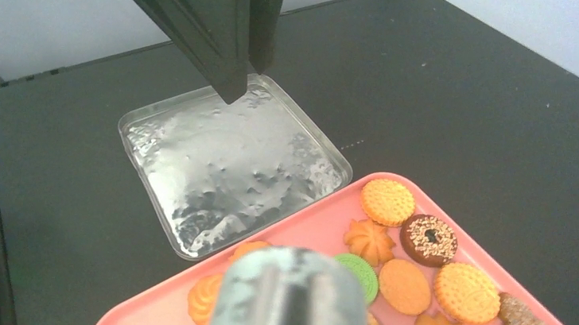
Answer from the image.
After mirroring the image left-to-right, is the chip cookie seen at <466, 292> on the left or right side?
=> left
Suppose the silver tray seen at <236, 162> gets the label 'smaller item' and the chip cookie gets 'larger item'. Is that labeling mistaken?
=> yes
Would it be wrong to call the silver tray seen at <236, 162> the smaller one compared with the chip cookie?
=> yes
